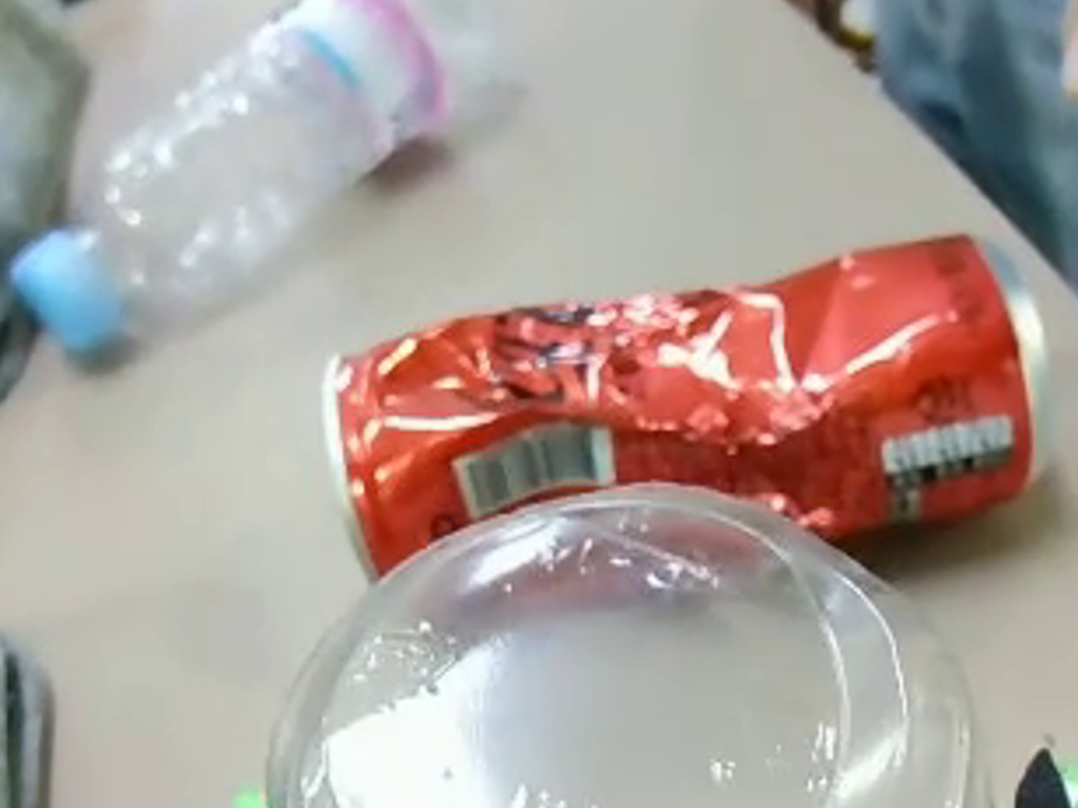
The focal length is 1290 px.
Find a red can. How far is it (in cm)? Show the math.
Location: (859, 393)
Endpoints: (344, 480), (1045, 362)
Span in the image = √((1045 - 344)² + (480 - 362)²) = 711 px
Physical span ≈ 12.3 cm
Depth = focal length × physical span / span in the image = 1290 × 12.3 / 711 = 22.3 cm
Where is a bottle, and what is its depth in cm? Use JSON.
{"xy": [376, 61], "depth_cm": 35.9}
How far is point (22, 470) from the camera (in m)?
0.318
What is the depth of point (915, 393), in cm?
21.0
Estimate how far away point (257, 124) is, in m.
0.351
